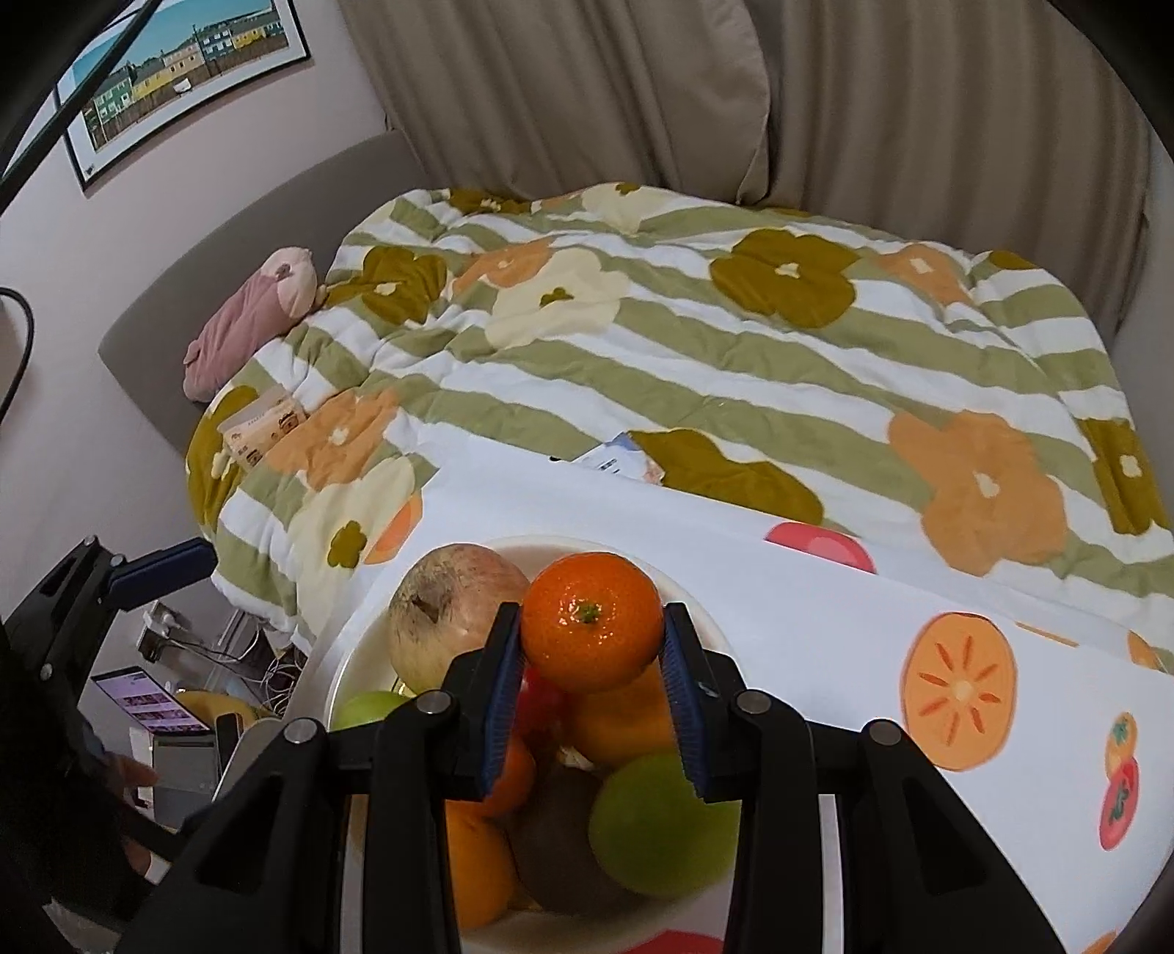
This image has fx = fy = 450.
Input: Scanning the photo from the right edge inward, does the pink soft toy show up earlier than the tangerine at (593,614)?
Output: no
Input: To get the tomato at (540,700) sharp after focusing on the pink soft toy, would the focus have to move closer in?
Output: yes
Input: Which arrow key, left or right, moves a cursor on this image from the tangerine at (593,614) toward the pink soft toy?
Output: left
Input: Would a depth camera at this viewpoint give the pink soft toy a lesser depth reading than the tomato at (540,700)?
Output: no
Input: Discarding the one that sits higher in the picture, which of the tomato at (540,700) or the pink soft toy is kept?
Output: the tomato
